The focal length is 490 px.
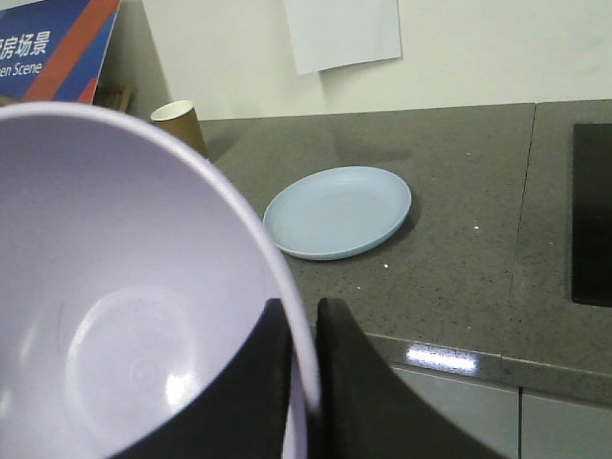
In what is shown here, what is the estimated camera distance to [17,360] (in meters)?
0.154

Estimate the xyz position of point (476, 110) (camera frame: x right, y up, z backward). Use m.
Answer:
(0.331, 0.232, -0.942)

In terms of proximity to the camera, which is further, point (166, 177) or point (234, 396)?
point (166, 177)

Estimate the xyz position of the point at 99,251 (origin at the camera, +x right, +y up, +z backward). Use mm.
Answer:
(-66, -7, -157)

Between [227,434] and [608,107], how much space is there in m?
0.968

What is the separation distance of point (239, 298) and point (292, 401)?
0.054 m

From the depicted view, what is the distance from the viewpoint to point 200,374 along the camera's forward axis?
0.154 m

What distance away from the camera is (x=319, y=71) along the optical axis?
1.048 meters

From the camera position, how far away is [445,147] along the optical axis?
0.853 m

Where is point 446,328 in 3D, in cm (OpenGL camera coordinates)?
(15.2, -10.8, -53.3)

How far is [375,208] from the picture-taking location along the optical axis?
740mm

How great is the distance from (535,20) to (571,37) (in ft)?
0.221

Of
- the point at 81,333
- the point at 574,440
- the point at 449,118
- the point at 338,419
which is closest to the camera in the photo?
the point at 338,419

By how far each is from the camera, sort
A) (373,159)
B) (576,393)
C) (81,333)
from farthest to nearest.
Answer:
1. (373,159)
2. (576,393)
3. (81,333)

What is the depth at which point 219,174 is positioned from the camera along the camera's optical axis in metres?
0.118

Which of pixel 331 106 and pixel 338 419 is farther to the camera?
pixel 331 106

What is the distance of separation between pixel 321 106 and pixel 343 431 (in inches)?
42.47

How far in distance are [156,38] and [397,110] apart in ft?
1.992

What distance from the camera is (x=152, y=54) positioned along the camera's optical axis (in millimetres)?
1198

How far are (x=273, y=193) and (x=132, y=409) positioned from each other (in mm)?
719

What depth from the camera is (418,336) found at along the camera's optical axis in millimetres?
534

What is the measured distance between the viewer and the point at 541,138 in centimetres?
80.4

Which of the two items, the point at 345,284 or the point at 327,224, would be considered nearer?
the point at 345,284
